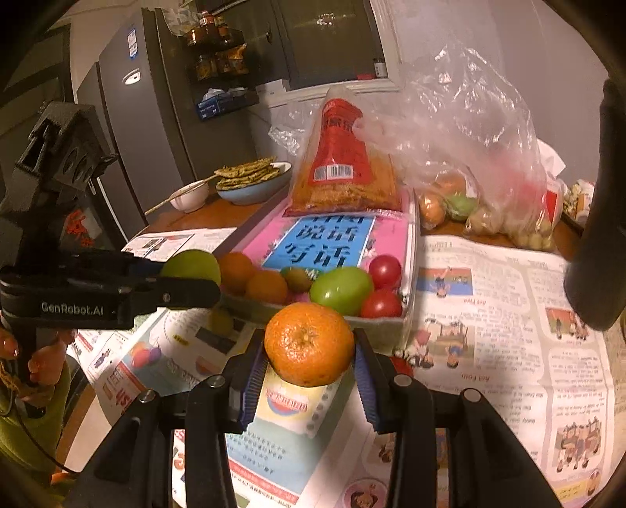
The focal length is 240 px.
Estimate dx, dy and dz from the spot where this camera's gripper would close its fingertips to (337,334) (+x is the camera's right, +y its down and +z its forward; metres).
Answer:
(0.010, -0.011, -0.031)

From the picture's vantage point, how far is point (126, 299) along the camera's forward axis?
0.084 metres

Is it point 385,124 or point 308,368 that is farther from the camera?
point 385,124

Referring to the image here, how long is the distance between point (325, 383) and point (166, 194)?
1.179 meters

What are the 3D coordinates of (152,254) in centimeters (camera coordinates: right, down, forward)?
(-32.1, -3.7, 40.8)

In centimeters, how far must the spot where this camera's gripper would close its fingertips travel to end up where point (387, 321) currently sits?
5.5

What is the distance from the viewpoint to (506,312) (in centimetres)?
17.0

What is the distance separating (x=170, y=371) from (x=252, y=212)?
34.4 cm

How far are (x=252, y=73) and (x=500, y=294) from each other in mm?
1654

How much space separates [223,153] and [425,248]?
117.6 centimetres

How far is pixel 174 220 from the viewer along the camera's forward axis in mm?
540

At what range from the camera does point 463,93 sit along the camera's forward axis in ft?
0.646

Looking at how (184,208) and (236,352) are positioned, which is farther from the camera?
(184,208)

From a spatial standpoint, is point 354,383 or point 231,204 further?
point 231,204

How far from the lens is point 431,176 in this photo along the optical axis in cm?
27.3

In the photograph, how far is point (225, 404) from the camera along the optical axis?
0.069 metres

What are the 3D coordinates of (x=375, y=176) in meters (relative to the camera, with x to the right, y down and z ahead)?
(0.094, -0.140, 0.320)

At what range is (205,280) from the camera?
0.474 ft

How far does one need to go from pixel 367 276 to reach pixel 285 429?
131 mm

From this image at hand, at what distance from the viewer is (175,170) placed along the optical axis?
0.841 metres

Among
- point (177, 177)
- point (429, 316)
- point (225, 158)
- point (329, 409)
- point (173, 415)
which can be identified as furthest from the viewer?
point (225, 158)

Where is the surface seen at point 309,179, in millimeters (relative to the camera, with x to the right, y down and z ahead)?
(-2, -144, 349)

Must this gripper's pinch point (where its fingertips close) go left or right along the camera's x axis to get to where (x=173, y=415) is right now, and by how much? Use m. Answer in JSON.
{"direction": "left", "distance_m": 0.048}

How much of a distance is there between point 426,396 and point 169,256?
17.34 inches

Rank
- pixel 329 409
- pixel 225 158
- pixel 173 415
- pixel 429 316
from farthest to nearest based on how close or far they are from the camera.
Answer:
1. pixel 225 158
2. pixel 429 316
3. pixel 329 409
4. pixel 173 415

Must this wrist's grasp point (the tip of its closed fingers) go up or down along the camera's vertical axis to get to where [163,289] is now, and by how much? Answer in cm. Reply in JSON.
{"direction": "up", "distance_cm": 2.7}

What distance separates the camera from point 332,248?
0.936 ft
